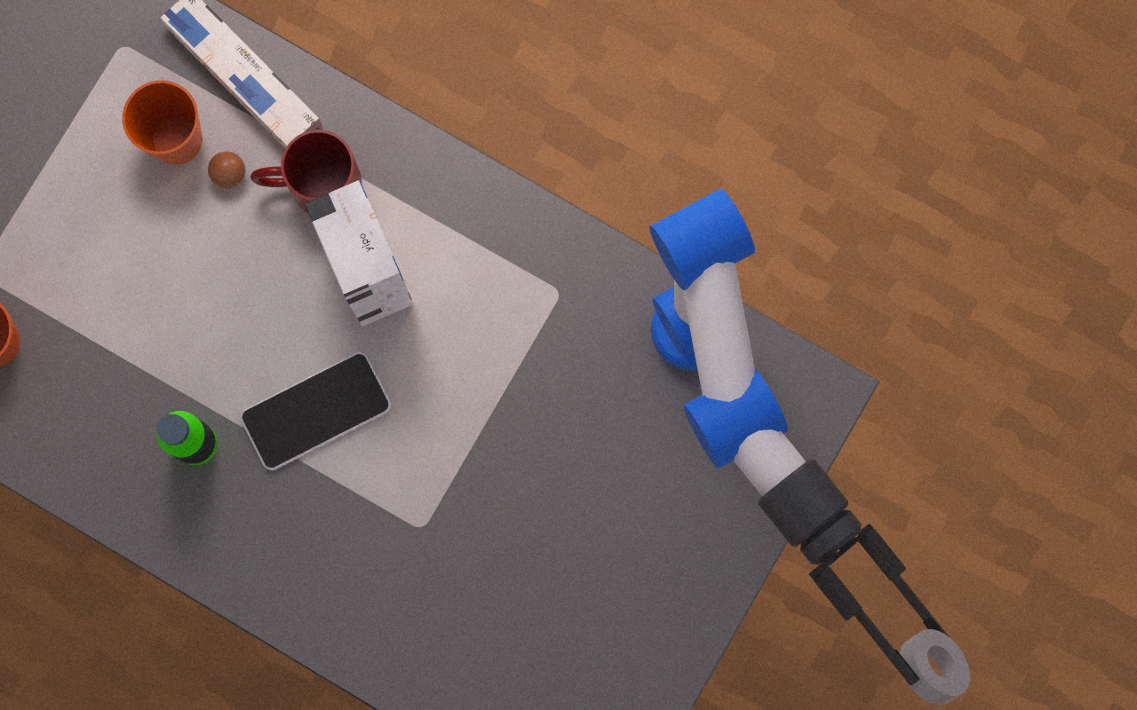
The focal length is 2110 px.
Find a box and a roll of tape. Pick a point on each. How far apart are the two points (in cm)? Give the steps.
Box: at (359, 253), depth ≈ 207.0 cm
Roll of tape: at (945, 660), depth ≈ 187.3 cm
Offset in the image plane ≈ 65.5 cm
Depth offset = 207.0 - 187.3 = 19.7 cm
Distance = sqrt(offset in the image plane^2 + depth offset^2) = sqrt(65.5^2 + 19.7^2) = 68.4 cm
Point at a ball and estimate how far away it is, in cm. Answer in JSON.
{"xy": [226, 169], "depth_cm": 222.5}
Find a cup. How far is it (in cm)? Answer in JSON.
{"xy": [163, 122], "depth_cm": 226.9}
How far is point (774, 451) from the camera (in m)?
1.87
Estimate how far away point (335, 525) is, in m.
2.21
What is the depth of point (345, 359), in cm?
222.6
